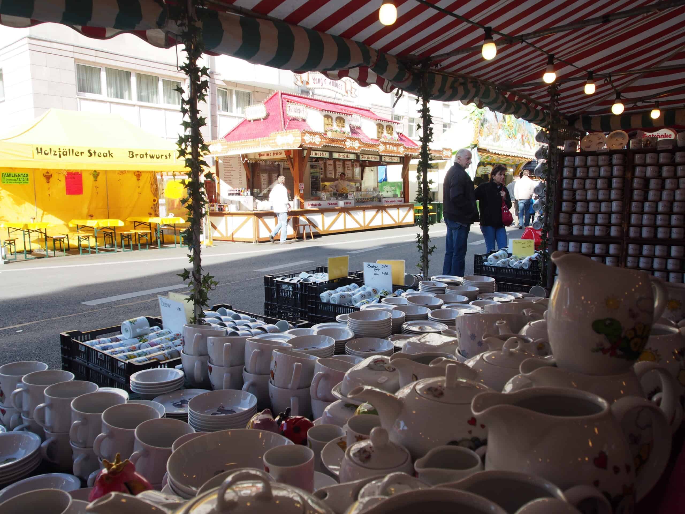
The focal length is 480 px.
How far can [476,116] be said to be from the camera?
16672mm

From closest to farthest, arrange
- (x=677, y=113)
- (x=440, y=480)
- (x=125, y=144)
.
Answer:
1. (x=440, y=480)
2. (x=677, y=113)
3. (x=125, y=144)

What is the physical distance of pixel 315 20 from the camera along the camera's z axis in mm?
3434

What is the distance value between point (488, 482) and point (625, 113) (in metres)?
8.80

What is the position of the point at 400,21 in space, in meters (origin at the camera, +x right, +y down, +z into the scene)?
(0.45, -1.85, 3.79)

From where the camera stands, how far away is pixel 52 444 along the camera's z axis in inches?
64.5

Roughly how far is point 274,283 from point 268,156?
37.2ft

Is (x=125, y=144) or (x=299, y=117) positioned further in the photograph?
(x=299, y=117)

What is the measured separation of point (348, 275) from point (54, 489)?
3.21 m

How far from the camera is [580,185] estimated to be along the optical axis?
16.0 feet

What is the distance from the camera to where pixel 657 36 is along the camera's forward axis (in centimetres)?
503

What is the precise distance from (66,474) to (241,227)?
10.8m

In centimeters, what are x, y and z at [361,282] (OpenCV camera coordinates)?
(14, 20, 375)

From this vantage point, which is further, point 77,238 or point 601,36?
point 77,238

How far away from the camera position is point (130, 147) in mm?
9445

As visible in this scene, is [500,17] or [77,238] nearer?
[500,17]

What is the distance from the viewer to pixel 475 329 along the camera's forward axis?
1301mm

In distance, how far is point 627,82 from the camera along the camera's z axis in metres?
6.31

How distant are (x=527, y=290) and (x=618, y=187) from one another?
133 centimetres

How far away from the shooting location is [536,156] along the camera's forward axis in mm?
6969

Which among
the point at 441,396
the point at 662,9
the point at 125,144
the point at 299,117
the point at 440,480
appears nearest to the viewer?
the point at 440,480

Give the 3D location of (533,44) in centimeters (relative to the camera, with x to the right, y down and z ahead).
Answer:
(187, -207, 473)

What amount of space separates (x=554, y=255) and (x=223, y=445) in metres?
0.75
